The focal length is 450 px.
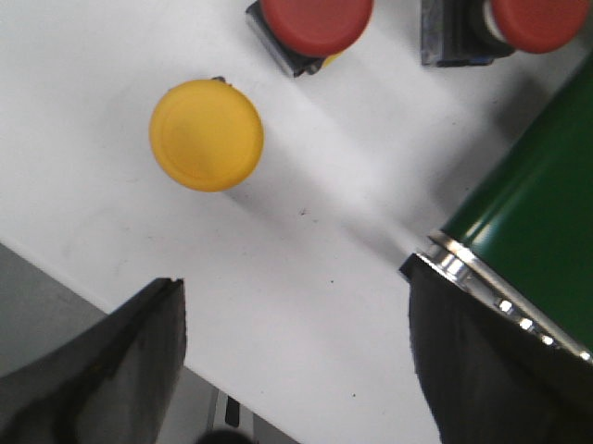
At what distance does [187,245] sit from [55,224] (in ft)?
0.208

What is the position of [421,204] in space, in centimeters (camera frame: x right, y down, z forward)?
(6.8, 0.2, 24.9)

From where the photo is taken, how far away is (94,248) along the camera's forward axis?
0.228 metres

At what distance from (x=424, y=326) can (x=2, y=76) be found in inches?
8.28

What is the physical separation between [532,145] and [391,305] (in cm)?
11.8

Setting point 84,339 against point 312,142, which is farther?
point 312,142

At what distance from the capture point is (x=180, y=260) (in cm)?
23.5

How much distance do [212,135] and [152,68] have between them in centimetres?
8.5

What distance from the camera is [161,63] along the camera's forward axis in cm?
21.7

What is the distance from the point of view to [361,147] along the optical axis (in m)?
0.238

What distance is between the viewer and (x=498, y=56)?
0.207 meters

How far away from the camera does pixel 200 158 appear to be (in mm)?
154

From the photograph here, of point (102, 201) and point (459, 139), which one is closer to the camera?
point (102, 201)

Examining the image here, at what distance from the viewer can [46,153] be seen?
0.216 m

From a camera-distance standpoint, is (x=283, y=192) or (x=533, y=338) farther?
(x=283, y=192)

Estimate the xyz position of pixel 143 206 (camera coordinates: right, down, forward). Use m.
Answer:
(-0.077, 0.003, 0.227)

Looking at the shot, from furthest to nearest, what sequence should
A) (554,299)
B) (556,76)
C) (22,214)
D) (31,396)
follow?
(556,76), (22,214), (554,299), (31,396)

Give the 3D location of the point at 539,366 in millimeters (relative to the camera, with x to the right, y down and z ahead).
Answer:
(38, 26, 72)

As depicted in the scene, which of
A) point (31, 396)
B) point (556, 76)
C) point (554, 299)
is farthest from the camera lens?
point (556, 76)

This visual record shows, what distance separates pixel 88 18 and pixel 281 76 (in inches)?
3.60

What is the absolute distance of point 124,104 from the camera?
8.57 inches

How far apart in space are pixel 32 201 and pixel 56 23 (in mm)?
83

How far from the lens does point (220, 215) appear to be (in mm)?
234
